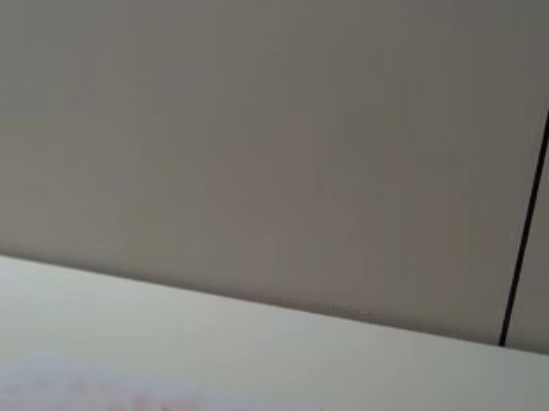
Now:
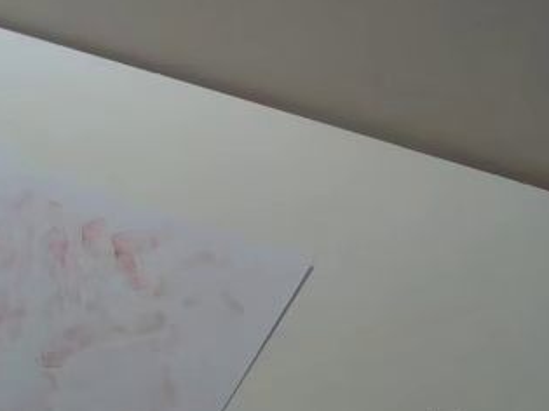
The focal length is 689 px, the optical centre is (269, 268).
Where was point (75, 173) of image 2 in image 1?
[115, 361]
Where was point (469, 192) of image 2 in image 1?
[423, 349]
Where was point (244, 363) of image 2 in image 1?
out of view
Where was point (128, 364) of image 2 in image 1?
out of view
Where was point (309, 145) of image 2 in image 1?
[293, 326]
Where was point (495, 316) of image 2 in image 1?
out of view
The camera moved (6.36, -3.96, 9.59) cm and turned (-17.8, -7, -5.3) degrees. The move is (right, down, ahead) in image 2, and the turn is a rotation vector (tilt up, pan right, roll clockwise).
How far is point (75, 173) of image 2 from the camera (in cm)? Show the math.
In image 1: (115, 361)
Lens distortion: small
With the camera's turn undone = (115, 361) rotated by (17.8, 7, 5.3) degrees = (203, 135)
Shift in x = 203 - 75 = 128 px
Pixels from centre = 203 - 269 = -66 px
Depth = (focal length * move right - pixels from centre * move ahead) / shift = (689 * 6.36 - (-66) * 9.59) / 128 = (4382.04 - (-632.94)) / 128 = 5014.98 / 128 = 39.2 cm
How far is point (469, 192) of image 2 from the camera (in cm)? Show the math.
In image 1: (423, 349)
Lens distortion: small
With the camera's turn undone = (423, 349) rotated by (17.8, 7, 5.3) degrees = (518, 151)
Shift in x = 518 - 469 = 49 px
Pixels from centre = 518 - 269 = 249 px
Depth = (focal length * move right - pixels from centre * move ahead) / shift = (689 * 6.36 - 249 * 9.59) / 49 = (4382.04 - 2387.91) / 49 = 1994.13 / 49 = 40.7 cm
